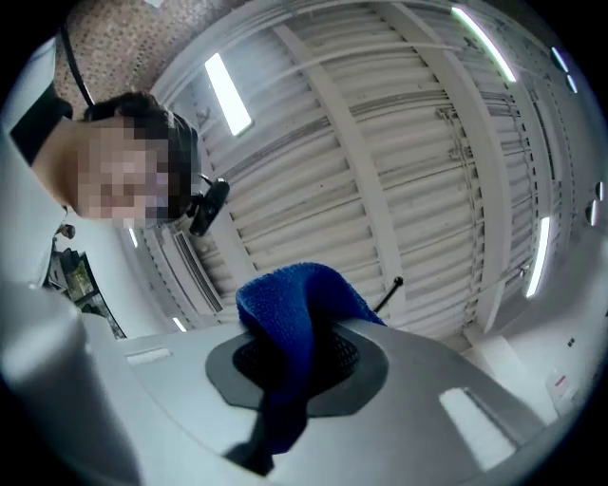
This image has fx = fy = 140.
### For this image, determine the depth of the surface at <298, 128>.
136.9 centimeters.

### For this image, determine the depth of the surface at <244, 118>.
89.4 centimeters.

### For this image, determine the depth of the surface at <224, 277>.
219.5 centimeters.

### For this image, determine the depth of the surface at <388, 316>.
175.7 centimeters.

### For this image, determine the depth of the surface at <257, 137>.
148.3 centimeters.

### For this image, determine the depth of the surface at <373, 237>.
152.6 centimeters.

